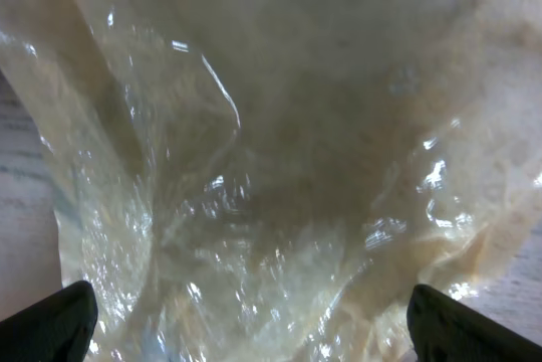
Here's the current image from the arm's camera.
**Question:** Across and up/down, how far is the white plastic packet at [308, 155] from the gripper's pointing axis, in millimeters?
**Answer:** right: 19mm, then up: 34mm

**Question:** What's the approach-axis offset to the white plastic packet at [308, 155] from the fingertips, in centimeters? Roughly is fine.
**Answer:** about 3cm

